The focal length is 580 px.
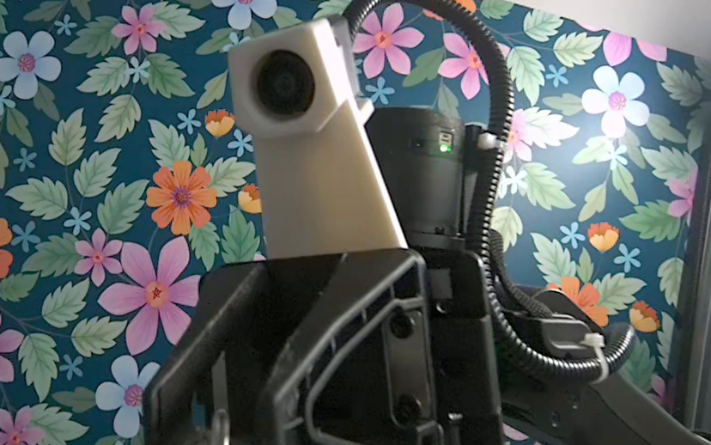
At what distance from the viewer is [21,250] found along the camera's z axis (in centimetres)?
64.7

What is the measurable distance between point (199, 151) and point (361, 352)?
1.916 feet

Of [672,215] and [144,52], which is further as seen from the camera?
[672,215]

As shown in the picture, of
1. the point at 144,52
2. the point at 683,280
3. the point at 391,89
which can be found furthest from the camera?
the point at 683,280

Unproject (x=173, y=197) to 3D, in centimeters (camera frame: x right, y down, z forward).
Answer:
(-23.5, -3.0, 69.9)

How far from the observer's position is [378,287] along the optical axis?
170 millimetres

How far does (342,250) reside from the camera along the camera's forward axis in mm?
201

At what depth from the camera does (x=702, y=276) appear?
0.833m

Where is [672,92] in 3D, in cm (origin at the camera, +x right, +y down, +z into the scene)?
(40.3, -16.5, 88.2)

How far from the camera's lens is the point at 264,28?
2.480 feet

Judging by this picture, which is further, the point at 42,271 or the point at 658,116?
the point at 658,116

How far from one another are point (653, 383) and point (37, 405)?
757 millimetres

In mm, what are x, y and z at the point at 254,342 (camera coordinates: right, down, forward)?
(-35, 37, 188)

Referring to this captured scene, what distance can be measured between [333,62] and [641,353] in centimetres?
75.0

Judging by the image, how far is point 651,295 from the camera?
0.840 meters

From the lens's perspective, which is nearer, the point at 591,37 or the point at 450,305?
the point at 450,305

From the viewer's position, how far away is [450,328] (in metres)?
0.209

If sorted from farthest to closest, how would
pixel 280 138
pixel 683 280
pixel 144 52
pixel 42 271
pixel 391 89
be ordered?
pixel 683 280 > pixel 391 89 > pixel 144 52 > pixel 42 271 > pixel 280 138

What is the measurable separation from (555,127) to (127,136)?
562 mm

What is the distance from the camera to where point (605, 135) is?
0.851 m

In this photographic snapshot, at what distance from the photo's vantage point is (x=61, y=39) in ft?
2.260

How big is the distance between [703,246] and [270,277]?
2.565 feet

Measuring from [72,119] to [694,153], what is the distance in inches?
32.15
